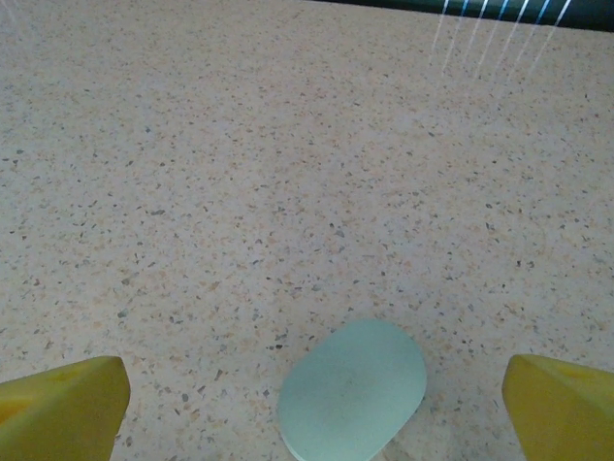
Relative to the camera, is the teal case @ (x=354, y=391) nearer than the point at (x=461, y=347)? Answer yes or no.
Yes.
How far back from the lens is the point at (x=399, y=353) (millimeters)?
142
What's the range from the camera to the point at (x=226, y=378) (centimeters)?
15.8
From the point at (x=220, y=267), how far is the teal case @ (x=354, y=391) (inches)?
3.6
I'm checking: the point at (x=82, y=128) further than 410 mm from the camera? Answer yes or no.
No.
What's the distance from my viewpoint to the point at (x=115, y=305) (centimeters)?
17.7
